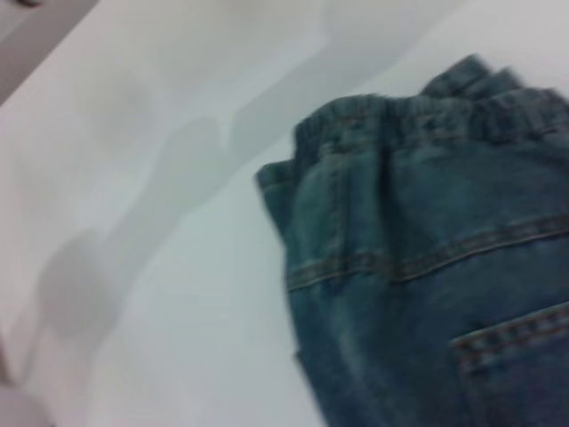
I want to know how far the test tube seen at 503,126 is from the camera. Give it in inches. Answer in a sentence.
I can't see the test tube here.

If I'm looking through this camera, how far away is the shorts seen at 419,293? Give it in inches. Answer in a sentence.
The distance between the lens and the shorts seen at 419,293 is 9.5in.

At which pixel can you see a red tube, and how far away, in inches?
I don't see a red tube.

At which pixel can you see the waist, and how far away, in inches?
419,111, 11.2in

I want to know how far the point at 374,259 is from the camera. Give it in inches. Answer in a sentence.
From the viewpoint of this photo, the point at 374,259 is 9.4in away.

